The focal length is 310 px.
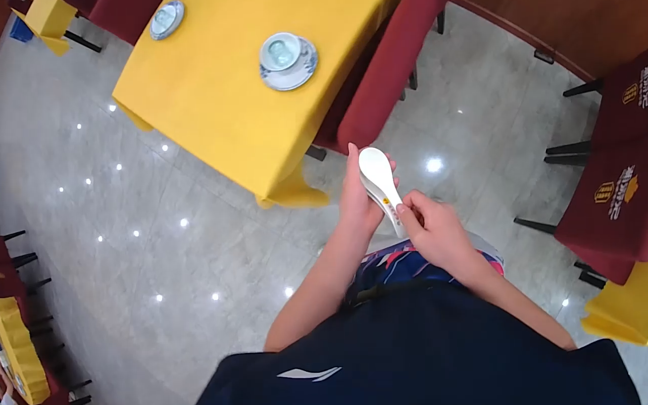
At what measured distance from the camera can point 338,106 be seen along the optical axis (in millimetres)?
982

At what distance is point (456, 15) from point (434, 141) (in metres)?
0.752

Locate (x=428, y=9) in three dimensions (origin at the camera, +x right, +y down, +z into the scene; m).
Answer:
(0.208, -0.410, 0.538)

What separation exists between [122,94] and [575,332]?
262.2 cm

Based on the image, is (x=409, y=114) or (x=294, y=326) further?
(x=409, y=114)

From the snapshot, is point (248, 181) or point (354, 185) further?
point (248, 181)

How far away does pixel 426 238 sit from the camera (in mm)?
389

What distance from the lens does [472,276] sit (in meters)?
0.368

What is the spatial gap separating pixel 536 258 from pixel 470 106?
0.906m

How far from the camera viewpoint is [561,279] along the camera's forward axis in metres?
1.319

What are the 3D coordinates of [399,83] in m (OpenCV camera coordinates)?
(0.143, -0.234, 0.562)

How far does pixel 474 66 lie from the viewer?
135.9 centimetres

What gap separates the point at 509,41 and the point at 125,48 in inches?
101.76

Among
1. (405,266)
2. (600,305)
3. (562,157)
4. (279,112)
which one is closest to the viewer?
(405,266)

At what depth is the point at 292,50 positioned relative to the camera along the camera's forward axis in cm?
74.5

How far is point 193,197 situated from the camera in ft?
5.569

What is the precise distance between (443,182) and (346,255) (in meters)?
1.182

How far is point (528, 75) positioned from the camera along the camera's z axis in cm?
129.4

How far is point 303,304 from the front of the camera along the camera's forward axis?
1.442ft

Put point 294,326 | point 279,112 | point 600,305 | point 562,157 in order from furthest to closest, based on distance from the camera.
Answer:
point 562,157, point 600,305, point 279,112, point 294,326

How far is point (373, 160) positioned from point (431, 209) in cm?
11.9

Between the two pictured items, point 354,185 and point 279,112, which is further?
point 279,112

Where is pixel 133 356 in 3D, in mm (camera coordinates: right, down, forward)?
(-1520, 1187, 1845)
